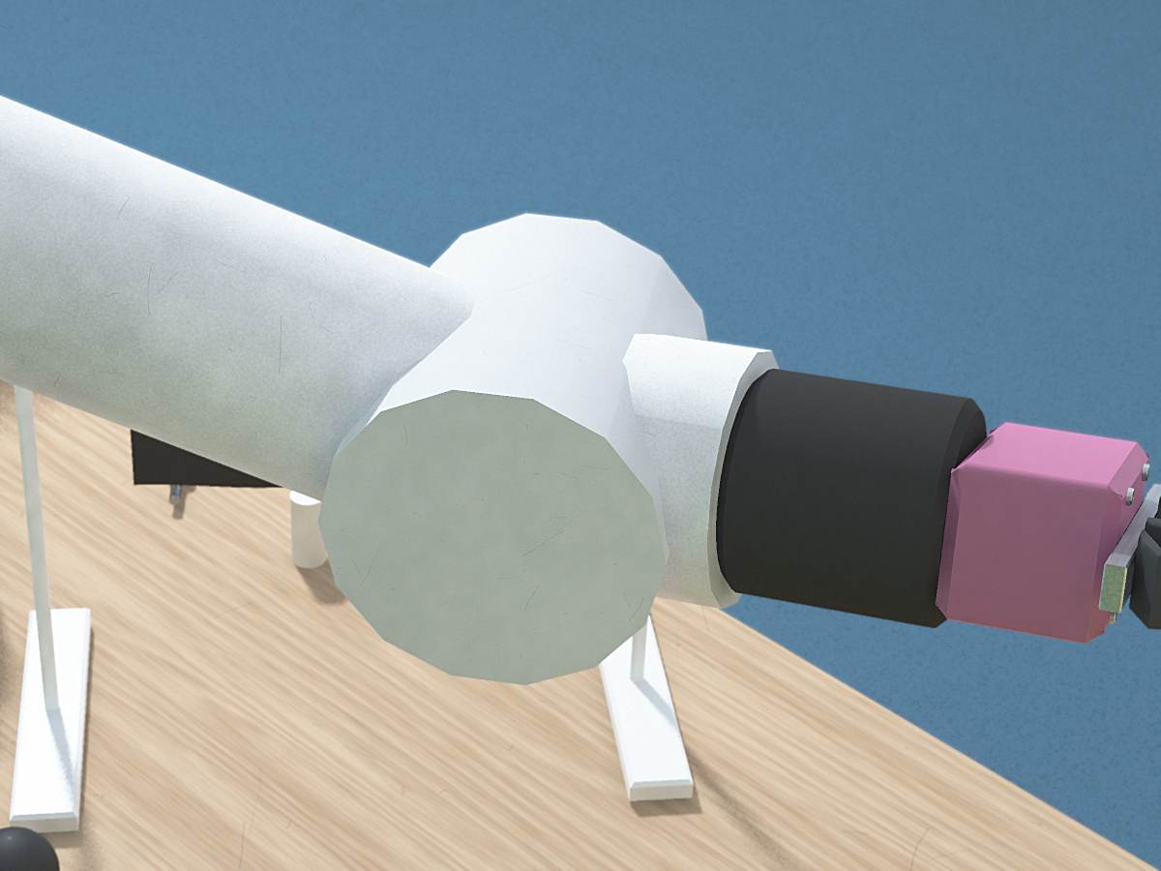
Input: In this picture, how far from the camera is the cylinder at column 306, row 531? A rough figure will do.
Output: roughly 1.3 m
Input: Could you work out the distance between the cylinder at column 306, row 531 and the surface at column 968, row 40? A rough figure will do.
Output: roughly 2.4 m
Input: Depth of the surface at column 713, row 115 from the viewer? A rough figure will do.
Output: roughly 3.3 m
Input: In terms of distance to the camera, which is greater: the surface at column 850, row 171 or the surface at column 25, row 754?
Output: the surface at column 850, row 171
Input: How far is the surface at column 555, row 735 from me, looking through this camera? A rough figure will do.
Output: roughly 1.2 m
